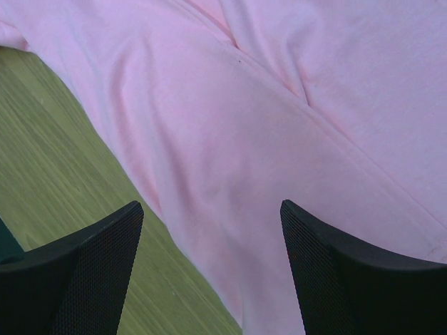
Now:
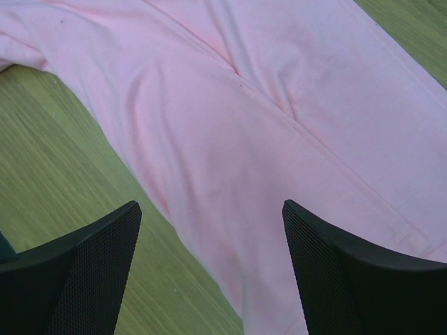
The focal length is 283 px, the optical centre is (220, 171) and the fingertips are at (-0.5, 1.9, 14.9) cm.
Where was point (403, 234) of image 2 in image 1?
[445, 251]
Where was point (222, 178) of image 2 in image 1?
[219, 174]
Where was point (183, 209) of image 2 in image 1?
[176, 209]
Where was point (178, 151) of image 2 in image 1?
[169, 142]
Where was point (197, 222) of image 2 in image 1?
[191, 224]
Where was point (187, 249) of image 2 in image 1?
[183, 252]
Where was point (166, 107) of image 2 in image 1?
[155, 91]
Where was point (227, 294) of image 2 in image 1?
[227, 305]
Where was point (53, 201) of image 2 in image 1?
[49, 194]
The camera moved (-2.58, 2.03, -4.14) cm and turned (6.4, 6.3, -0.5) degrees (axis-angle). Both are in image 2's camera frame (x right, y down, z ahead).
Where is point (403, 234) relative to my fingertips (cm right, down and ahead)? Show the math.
Match in image 1: (445, 251)
Lens distortion: small
With the camera's turn undone = (445, 251) rotated by (-6.4, -6.3, 0.5) degrees = (404, 280)
Disparity in y = 280 - 234 = 46 px
Pixels from centre = 280 - 171 = 109 px
Depth = (focal length × move down - pixels from centre × move ahead) / disparity = (283 × 2.03 - 109 × (-4.14)) / 46 = (574.49 - (-451.26)) / 46 = 1025.75 / 46 = 22.3 cm
Right of the camera ≈ 14.7 cm
Down from the camera ≈ 5.0 cm
From the fingertips = (right, down, depth) - fingertips = (14.7, 5.0, 22.3) - (-0.5, 1.9, 14.9) = (15.2, 3.1, 7.4) cm
Would the fingertips close on that exact spot? no
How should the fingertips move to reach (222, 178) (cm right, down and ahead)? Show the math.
Match in image 1: (219, 174)
Lens distortion: small
With the camera's turn undone = (219, 174) rotated by (-6.4, -6.3, 0.5) degrees = (187, 206)
Disparity in x = 187 - 222 = -35 px
Pixels from centre = 187 - 220 = -33 px
Depth = (focal length × move right - pixels from centre × move ahead) / disparity = (283 × (-2.58) - (-33) × (-4.14)) / (-35) = (-730.14 - 136.62) / (-35) = -866.76 / (-35) = 24.8 cm
Right of the camera = (x - centre x) × depth / focal length = (222 - 220) × 24.8 / 283 = 0.2 cm
Down from the camera = (y - centre y) × depth / focal length = (178 - 171) × 24.8 / 283 = 0.6 cm
From the fingertips = (right, down, depth) - fingertips = (0.2, 0.6, 24.8) - (-0.5, 1.9, 14.9) = (0.7, -1.3, 9.9) cm
Would the fingertips close on that exact spot? no
